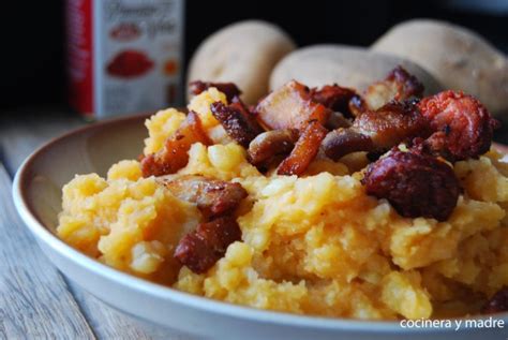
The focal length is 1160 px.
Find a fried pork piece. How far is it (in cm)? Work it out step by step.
Pixel: (377, 130)
Opposite edges: (324, 147), (422, 116)
Span in the image = sqrt((422 - 324)**2 + (147 - 116)**2) = 103 px
Real span ~ 3.6 cm
Depth = focal length * real span / span in the image = 1160 * 3.6 / 103 = 40.5 cm
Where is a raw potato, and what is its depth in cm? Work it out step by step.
Pixel: (343, 67)
Opposite edges: (277, 67), (439, 86)
Span in the image = sqrt((439 - 277)**2 + (86 - 67)**2) = 163 px
Real span ~ 8.9 cm
Depth = focal length * real span / span in the image = 1160 * 8.9 / 163 = 63.3 cm
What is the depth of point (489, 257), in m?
0.38
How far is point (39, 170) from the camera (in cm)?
43.0
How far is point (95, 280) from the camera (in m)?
0.36
